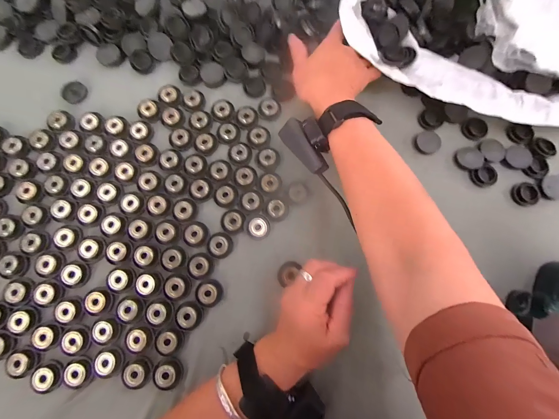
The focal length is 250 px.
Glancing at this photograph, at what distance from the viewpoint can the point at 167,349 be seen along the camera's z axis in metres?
0.282

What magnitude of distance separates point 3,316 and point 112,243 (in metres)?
0.144

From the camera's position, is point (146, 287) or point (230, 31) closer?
point (146, 287)

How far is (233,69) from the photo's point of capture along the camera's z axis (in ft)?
1.146

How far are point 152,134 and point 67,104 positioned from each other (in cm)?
13.1

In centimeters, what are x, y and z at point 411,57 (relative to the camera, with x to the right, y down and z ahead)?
(17.4, -20.0, 32.4)

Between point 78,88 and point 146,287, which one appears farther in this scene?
point 78,88

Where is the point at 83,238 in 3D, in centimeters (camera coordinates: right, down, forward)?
(-24.5, 3.6, 30.8)

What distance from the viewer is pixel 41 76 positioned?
0.355 meters

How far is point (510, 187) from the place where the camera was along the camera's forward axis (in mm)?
330

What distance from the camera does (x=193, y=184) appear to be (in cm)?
32.0

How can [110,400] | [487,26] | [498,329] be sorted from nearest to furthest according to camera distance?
[498,329]
[487,26]
[110,400]

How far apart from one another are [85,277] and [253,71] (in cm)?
34.9

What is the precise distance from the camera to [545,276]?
0.997 ft

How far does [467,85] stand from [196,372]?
1.605ft

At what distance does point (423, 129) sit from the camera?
1.125ft

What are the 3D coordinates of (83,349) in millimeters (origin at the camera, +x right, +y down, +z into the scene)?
(-226, 160, 283)

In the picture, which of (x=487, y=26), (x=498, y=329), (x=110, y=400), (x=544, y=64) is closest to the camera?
(x=498, y=329)

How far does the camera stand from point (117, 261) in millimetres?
300

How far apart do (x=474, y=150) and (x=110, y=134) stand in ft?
1.626

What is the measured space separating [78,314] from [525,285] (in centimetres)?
54.5

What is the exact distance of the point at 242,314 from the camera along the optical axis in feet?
0.981

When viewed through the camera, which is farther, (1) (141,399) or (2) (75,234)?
(2) (75,234)
